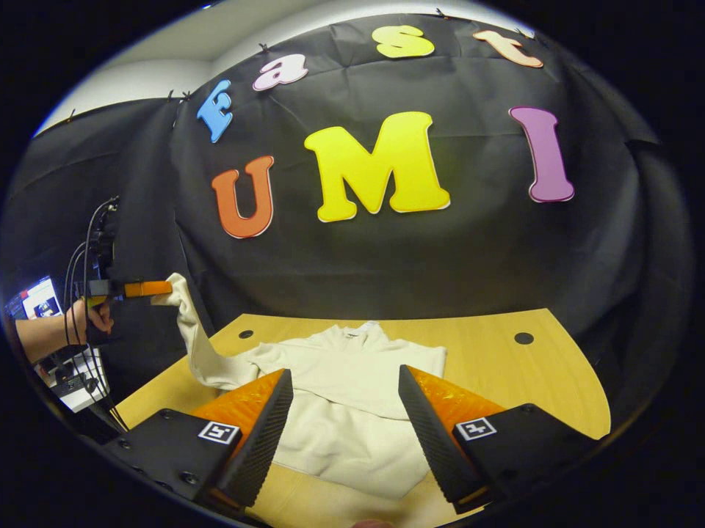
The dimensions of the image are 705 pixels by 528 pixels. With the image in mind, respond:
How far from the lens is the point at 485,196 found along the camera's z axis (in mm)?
522

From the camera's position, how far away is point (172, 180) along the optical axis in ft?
2.834

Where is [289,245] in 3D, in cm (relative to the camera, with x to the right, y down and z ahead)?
(-21.1, -7.2, 77.1)

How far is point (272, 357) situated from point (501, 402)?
1.916 feet

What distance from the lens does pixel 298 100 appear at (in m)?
0.605

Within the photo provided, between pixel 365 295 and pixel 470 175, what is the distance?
51.0cm

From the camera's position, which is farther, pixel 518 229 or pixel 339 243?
pixel 339 243

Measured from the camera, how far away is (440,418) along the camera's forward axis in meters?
0.080

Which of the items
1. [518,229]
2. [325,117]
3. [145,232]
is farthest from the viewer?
[145,232]

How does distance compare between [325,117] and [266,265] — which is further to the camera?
[266,265]

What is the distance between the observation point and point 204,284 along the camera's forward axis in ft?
3.263

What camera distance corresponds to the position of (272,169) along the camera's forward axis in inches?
27.95

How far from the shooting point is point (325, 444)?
27.2cm

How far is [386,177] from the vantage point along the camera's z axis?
59.7 centimetres

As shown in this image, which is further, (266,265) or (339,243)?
(266,265)

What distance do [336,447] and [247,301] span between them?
80.4 centimetres

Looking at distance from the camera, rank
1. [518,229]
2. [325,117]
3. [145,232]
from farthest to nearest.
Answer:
[145,232] → [325,117] → [518,229]

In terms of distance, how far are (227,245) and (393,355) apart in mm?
781

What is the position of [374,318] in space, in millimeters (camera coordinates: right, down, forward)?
(75, 205, 757)

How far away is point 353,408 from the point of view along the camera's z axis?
373mm

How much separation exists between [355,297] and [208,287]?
747mm

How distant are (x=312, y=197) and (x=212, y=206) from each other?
0.486 meters

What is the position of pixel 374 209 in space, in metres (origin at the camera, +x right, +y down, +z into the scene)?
(0.061, -0.173, 0.638)
